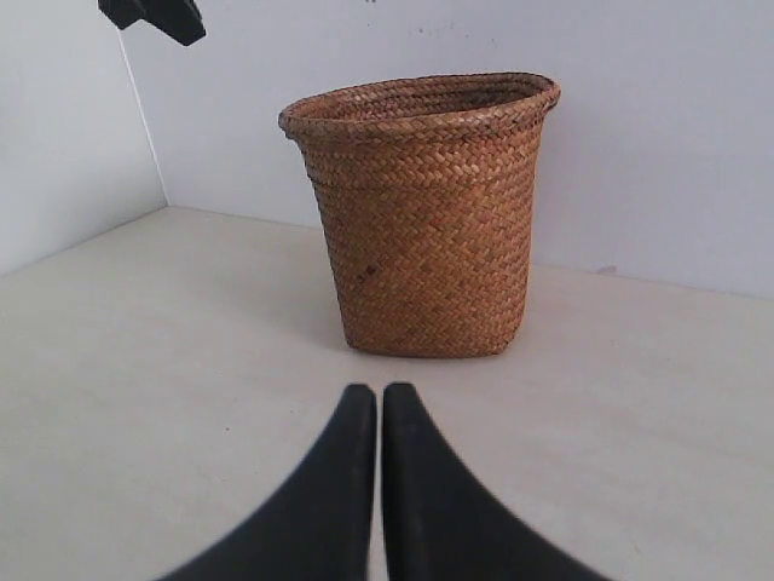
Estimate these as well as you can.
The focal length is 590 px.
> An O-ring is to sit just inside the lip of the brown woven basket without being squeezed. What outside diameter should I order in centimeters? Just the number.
26.3
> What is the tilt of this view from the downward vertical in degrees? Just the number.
63
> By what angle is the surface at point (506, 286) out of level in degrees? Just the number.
90
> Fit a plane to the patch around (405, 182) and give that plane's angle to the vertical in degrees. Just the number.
15
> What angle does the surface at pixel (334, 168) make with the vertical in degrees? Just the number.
11
